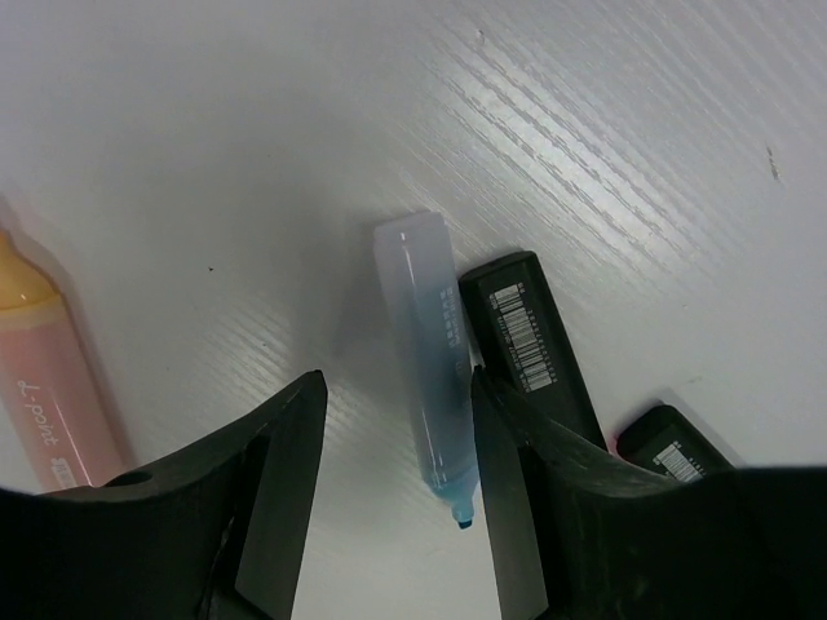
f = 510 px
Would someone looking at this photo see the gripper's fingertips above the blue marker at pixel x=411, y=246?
No.
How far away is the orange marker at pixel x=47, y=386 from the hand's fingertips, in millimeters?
About 100 mm.
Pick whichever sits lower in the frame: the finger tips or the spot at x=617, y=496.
In the frame, the spot at x=617, y=496 appears lower than the finger tips.
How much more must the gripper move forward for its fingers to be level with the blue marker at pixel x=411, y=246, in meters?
0.021 m more.
